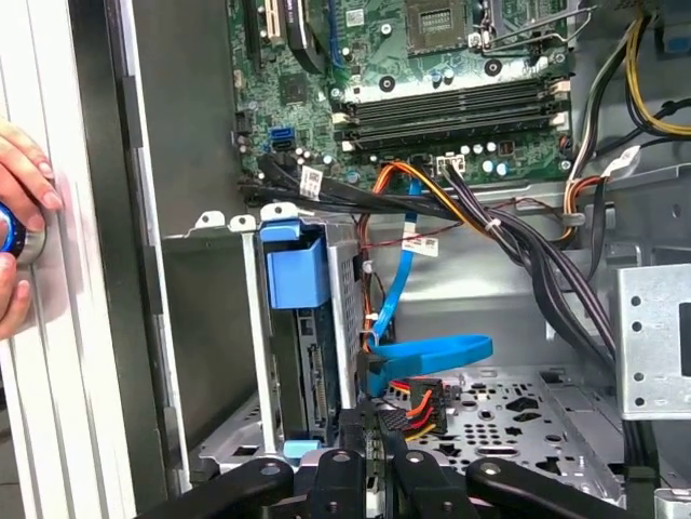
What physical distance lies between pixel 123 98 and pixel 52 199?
26.9 cm

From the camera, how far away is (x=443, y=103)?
0.30 metres

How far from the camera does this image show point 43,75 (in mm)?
391

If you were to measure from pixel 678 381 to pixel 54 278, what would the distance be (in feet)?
1.56

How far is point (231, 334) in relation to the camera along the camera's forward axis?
0.31 meters

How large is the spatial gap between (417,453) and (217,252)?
0.712ft

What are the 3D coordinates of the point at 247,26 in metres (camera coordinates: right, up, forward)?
(-0.072, 0.180, 0.322)

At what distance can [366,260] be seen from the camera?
27.2 centimetres

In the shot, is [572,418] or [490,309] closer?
[572,418]

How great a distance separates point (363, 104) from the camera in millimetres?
313

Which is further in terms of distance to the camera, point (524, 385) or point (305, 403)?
point (524, 385)

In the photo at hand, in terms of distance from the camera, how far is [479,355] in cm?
18.6

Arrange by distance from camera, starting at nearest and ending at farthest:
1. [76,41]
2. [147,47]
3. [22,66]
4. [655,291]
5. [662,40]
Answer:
[655,291] → [76,41] → [147,47] → [662,40] → [22,66]

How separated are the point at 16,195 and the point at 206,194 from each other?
0.717ft

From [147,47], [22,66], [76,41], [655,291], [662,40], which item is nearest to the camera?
[655,291]

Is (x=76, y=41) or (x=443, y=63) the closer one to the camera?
(x=76, y=41)

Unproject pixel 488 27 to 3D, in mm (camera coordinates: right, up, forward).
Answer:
(101, 163, 293)

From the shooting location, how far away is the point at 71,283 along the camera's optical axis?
0.41m

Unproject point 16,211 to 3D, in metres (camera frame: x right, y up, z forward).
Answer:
(-0.287, 0.047, 0.373)

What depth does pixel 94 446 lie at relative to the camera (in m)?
0.42

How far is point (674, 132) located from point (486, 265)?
5.53 inches

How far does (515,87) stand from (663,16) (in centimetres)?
10.0

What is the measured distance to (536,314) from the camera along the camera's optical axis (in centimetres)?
32.5
